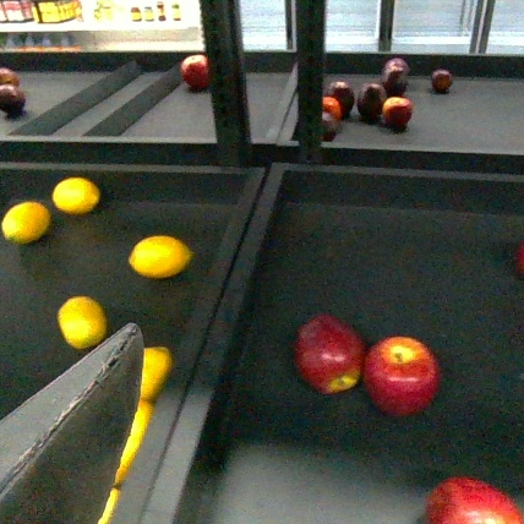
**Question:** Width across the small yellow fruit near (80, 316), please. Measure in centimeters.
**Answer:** ~5.7 centimeters

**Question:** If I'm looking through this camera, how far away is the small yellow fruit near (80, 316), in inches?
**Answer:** ~25.2 inches

